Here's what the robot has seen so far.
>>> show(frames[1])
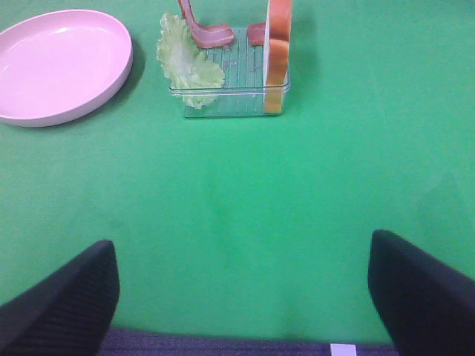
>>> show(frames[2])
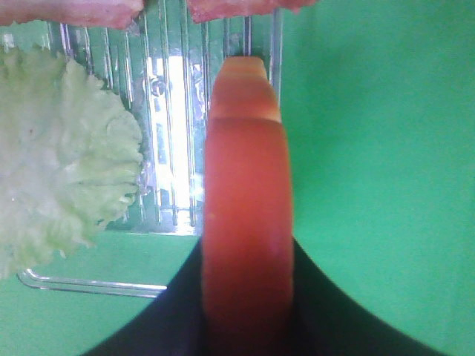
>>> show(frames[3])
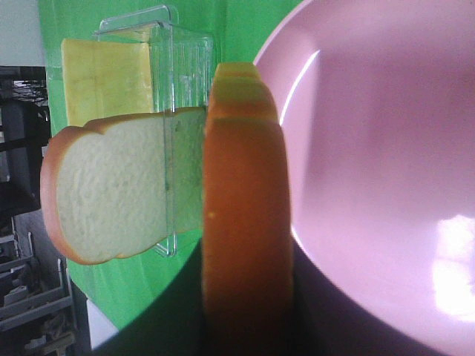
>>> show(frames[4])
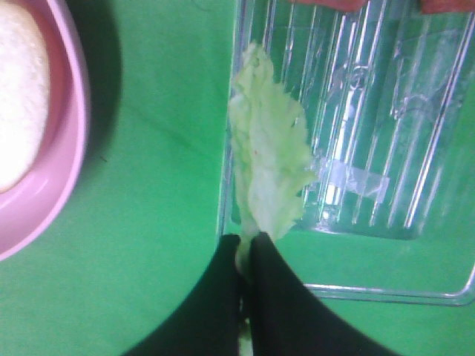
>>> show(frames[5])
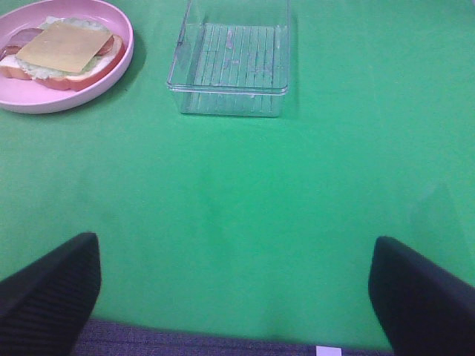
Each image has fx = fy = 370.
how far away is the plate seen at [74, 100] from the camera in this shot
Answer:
42.0 centimetres
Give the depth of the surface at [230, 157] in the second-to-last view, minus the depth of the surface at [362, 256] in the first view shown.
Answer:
-12.4 centimetres
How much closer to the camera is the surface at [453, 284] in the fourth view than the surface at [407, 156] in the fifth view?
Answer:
12.8 centimetres
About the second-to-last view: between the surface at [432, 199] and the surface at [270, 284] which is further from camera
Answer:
the surface at [432, 199]
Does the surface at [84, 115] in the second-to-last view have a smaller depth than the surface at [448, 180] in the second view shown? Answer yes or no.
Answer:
yes
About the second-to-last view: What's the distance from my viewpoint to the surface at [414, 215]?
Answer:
22.8 centimetres
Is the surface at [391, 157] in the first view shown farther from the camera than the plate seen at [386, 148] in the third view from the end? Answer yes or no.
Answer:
yes
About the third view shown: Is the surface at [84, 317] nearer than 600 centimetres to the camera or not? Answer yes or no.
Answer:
yes
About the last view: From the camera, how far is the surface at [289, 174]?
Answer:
37.9 centimetres
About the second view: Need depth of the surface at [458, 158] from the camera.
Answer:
20.4 centimetres
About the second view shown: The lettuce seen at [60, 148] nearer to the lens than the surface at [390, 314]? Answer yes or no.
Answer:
yes
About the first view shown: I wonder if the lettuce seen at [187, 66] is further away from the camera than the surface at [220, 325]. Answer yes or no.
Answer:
yes
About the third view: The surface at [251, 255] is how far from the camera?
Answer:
7.4 centimetres
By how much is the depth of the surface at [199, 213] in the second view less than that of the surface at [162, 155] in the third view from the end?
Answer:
4.6 centimetres
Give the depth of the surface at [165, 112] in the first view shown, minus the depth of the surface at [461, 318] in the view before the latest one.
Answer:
17.2 centimetres
